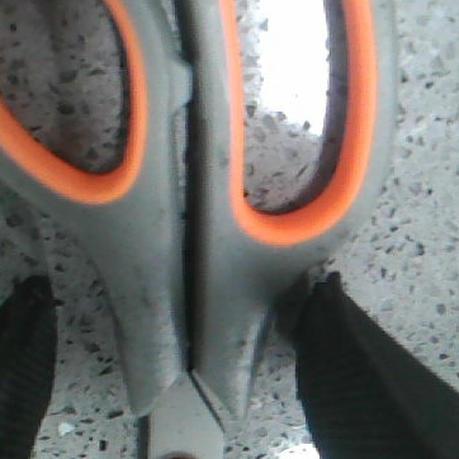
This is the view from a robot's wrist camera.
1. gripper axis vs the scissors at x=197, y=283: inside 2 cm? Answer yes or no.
yes
